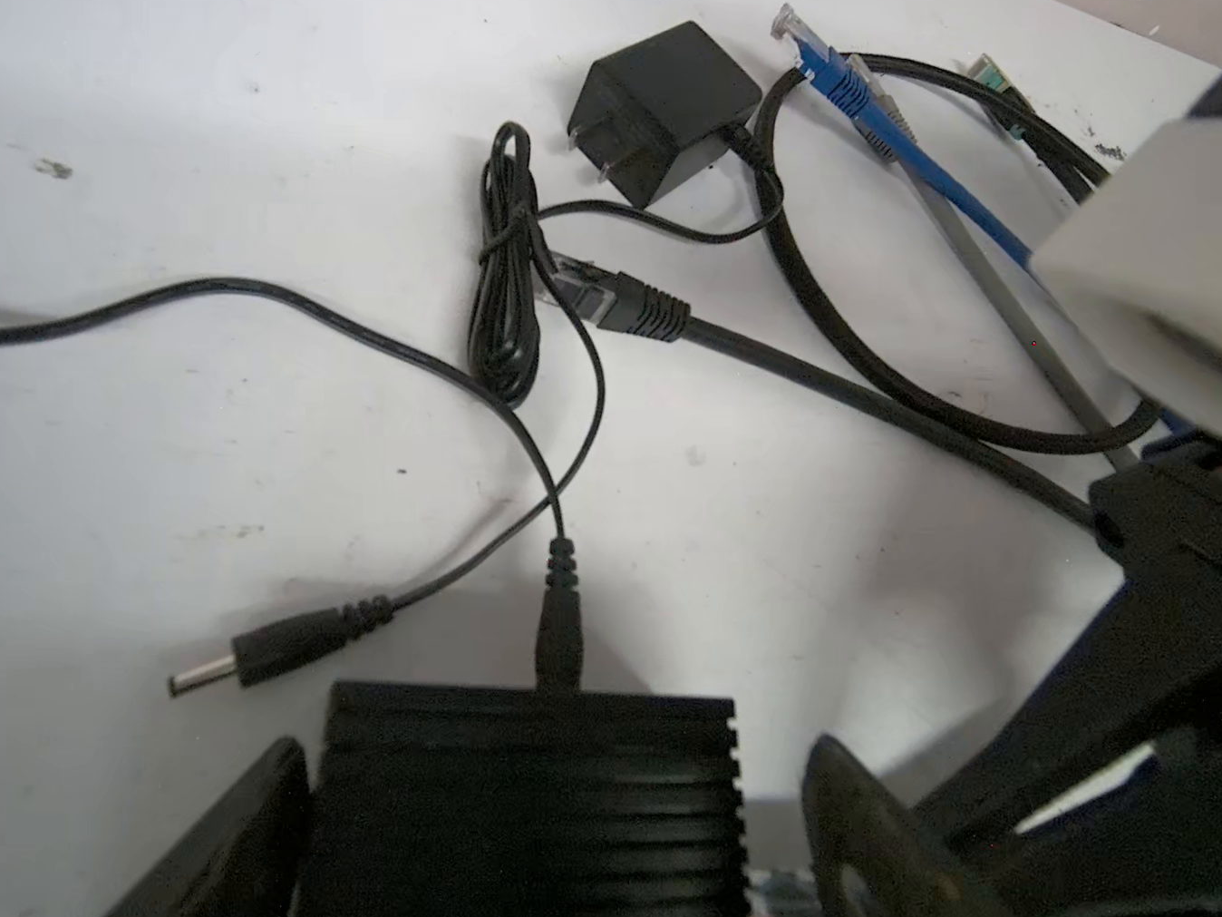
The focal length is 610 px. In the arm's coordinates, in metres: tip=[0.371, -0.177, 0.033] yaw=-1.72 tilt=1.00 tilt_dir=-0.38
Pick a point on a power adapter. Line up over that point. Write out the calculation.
Power adapter: pixel (669, 94)
Where the gripper would land: (548, 769)
Offset right in the picture ≈ 0.033 m
Offset up in the picture ≈ 0.157 m
Picture right, in the arm's axes = (cos(yaw), sin(yaw)) = (cos(-1.72), sin(-1.72)) = (-0.149, -0.989)
Picture up, in the arm's axes = (-sin(yaw), cos(yaw)) = (0.989, -0.149)
Move = offset right * picture right + offset up * picture up = 0.033 * (-0.149, -0.989) + 0.157 * (0.989, -0.149) = (0.150, -0.056) m
Target = tip + move = (0.371, -0.177) + (0.150, -0.056) = (0.521, -0.233) m
Length of the move = sqrt(0.150^2 + (-0.056)^2) = 0.160 m
Lined up already (within 0.02 m)? 0.160 >= 0.02, so no
